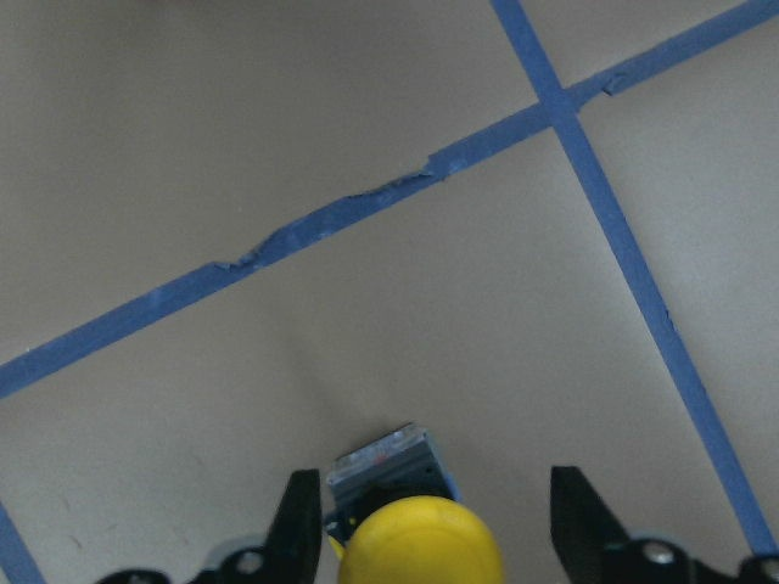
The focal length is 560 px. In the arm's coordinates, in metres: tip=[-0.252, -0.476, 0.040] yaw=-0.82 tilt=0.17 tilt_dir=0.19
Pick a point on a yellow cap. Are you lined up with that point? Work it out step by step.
Yellow cap: at (420, 540)
Where the gripper would land: (434, 499)
Offset right in the image ≈ -0.008 m
Offset up in the image ≈ 0.000 m
Image right, in the arm's axes = (cos(yaw), sin(yaw)) = (cos(-0.82), sin(-0.82)) = (0.682, -0.731)
Image up, in the arm's axes = (-sin(yaw), cos(yaw)) = (0.731, 0.682)
Move = offset right * image right + offset up * image up = -0.008 * (0.682, -0.731) + 0.000 * (0.731, 0.682) = (-0.005, 0.006) m
Target = tip + move = (-0.252, -0.476) + (-0.005, 0.006) = (-0.257, -0.470) m
Distance to move = sqrt((-0.005)^2 + 0.006^2) = 0.008 m
Lined up (within 0.02 m)? 0.008 < 0.02, so yes
